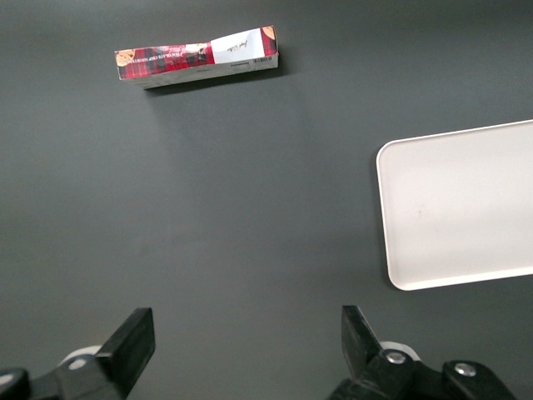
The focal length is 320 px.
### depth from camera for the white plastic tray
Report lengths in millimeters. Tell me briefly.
Roughly 555 millimetres.

